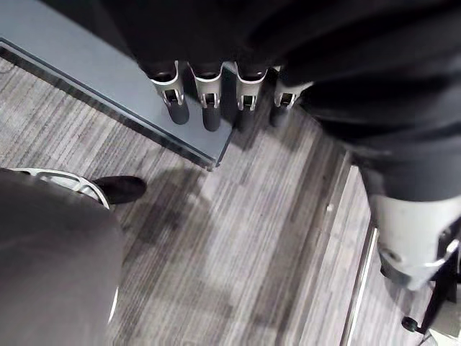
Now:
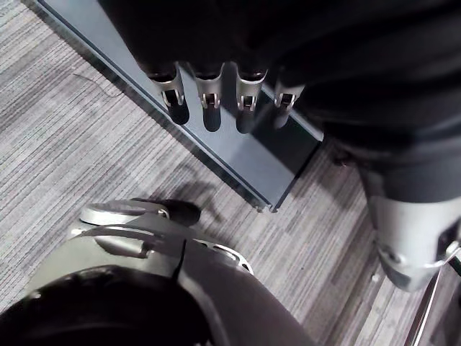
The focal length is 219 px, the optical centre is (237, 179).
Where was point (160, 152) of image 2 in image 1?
[80, 127]
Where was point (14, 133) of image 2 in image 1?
out of view
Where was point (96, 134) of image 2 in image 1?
out of view
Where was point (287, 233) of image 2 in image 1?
[241, 186]
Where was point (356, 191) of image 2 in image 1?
[301, 132]
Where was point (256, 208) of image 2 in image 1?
[205, 168]
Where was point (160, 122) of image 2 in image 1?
[72, 93]
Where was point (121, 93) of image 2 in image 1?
[14, 66]
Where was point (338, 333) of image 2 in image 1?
[304, 263]
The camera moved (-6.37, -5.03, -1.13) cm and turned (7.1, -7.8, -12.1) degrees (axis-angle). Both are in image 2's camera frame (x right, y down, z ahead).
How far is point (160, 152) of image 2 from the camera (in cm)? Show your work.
Same point in image 1: (80, 127)
Lens distortion: small
Without the rotation = (80, 127) rotated by (-7.1, 7.8, 12.1) degrees = (135, 132)
Parallax in x = 135 - 160 = -25 px
Pixels from centre = 135 - 237 = -102 px
Depth = (focal length * move right - pixels from centre * move ahead) / parallax = (219 * (-6.37) - (-102) * (-1.13)) / (-25) = (-1395.03 - 115.26) / (-25) = -1510.29 / (-25) = 60.4 cm
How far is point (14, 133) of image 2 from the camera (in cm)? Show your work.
Same point in image 1: out of view, so can't triangulate
Depth ~ 50.9 cm
